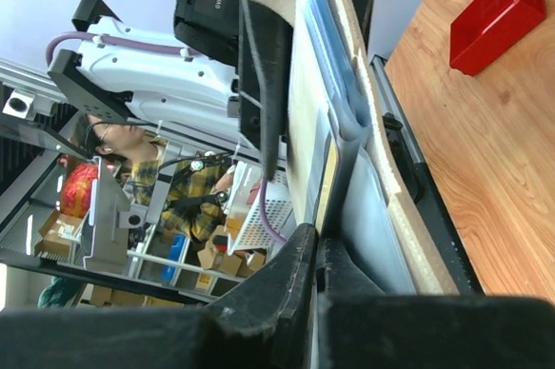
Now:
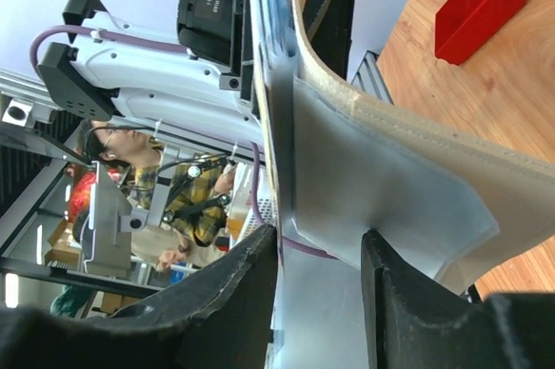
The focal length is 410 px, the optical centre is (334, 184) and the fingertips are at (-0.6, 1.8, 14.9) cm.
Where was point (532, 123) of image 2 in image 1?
[550, 139]
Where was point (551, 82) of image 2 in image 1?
out of view
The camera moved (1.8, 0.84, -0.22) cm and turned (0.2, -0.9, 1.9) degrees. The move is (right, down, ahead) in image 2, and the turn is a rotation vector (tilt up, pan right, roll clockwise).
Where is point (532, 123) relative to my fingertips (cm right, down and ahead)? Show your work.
Match in image 1: (550, 139)
Lens distortion: small
Corrected for the turn = (550, 139) rotated by (-0.2, 0.9, -1.9) degrees = (557, 133)
Parallax in x = 557 - 532 = 25 px
Pixels from centre = 557 - 334 = 223 px
Depth = (focal length · move right - pixels from centre · move ahead) / parallax = (410 · 1.8 - 223 · (-0.22)) / 25 = (738 - (-49.06)) / 25 = 787.06 / 25 = 31.5 cm
Right of the camera = (x - centre x) · depth / focal length = (532 - 334) · 31.5 / 410 = 15.2 cm
Down from the camera = (y - centre y) · depth / focal length = (123 - 184) · 31.5 / 410 = -4.7 cm
Offset = (right, down, depth) - fingertips = (15.2, -4.7, 31.5) - (-0.6, 1.8, 14.9) = (15.8, -6.5, 16.6) cm
Between the fingers? no
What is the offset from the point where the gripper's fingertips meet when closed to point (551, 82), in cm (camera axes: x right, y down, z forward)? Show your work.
Match in image 1: out of view, so can't triangulate
Depth by eye ≈ 31.1 cm
Right of the camera ≈ 16.6 cm
Down from the camera ≈ -7.8 cm
Offset = (right, down, depth) - fingertips = (16.6, -7.8, 31.1) - (-0.6, 1.8, 14.9) = (17.2, -9.6, 16.2) cm
Between the fingers? no
